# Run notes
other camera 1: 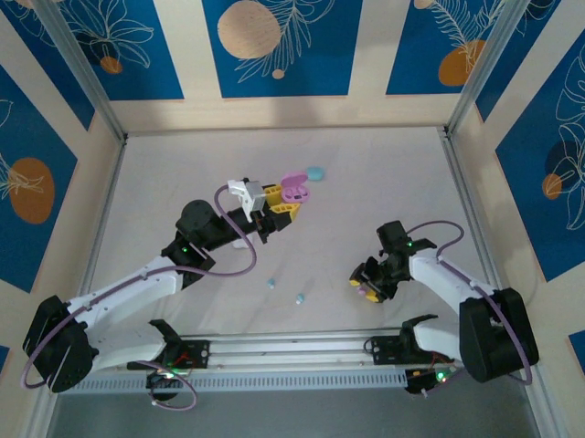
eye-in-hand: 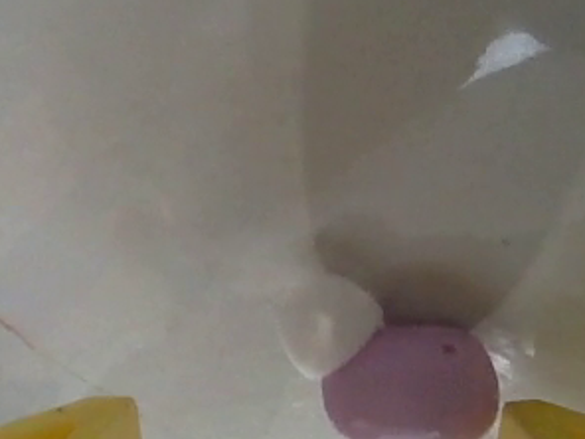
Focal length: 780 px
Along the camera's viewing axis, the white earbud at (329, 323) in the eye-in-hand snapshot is 94 mm out.
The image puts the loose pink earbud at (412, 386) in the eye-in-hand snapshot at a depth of 89 mm.
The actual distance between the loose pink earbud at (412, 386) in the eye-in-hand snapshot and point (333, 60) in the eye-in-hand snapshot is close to 38 mm.
